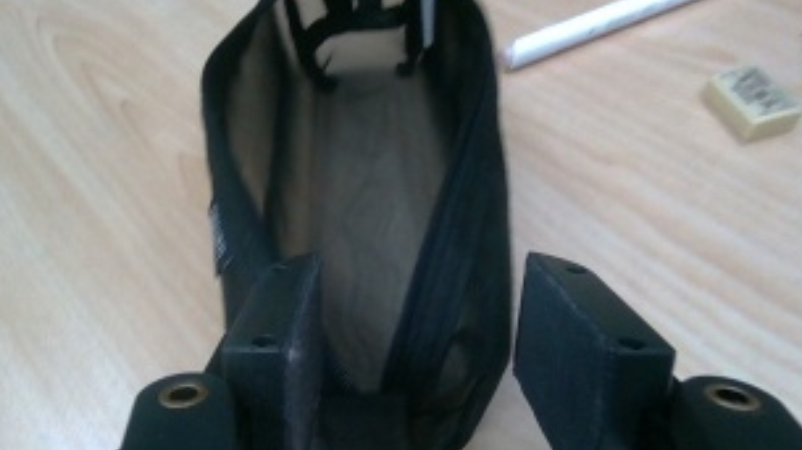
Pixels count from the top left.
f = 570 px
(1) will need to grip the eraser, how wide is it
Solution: ~4 centimeters
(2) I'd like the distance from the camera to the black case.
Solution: ~26 centimeters
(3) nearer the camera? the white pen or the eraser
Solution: The eraser
